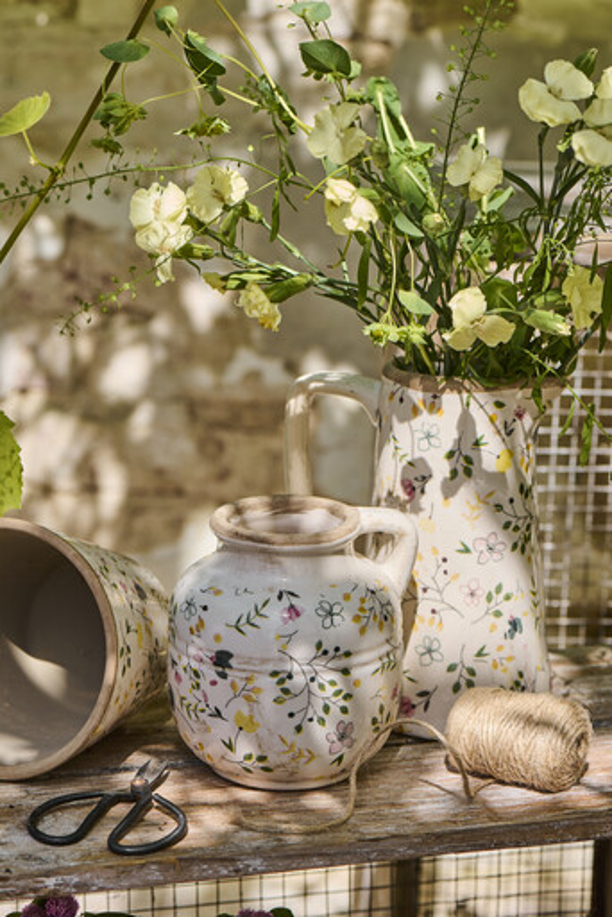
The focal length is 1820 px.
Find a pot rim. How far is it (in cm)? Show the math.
Pixel: (464, 384)
Edge pixels: (383, 377), (562, 389)
Size in pixels = √((562 − 383)² + (389 − 377)²) = 179 px
Physical size ≈ 12.1 cm
Depth = focal length × physical size / size in pixels = 1820 × 12.1 / 179 = 123.0 cm
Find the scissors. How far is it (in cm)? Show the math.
Pixel: (126, 822)
Edge pixels: (27, 826), (178, 806)
Size in pixels = √((178 − 27)² + (826 − 806)²) = 152 px
Physical size ≈ 9.9 cm
Depth = focal length × physical size / size in pixels = 1820 × 9.9 / 152 = 118.5 cm
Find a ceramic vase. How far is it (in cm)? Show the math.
Pixel: (455, 525)
Edge pixels: (408, 375), (498, 683)
Size in pixels = √((498 − 408)² + (683 − 375)²) = 321 px
Physical size ≈ 21.9 cm
Depth = focal length × physical size / size in pixels = 1820 × 21.9 / 321 = 124.2 cm
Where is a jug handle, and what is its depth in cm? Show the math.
Pixel: (303, 418)
Edge pixels: (287, 491), (348, 373)
Size in pixels = √((348 − 287)² + (491 − 373)²) = 133 px
Physical size ≈ 9.6 cm
Depth = focal length × physical size / size in pixels = 1820 × 9.6 / 133 = 131.4 cm
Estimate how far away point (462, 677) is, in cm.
125.9
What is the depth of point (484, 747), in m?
1.199
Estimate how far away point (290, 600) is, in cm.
116.6
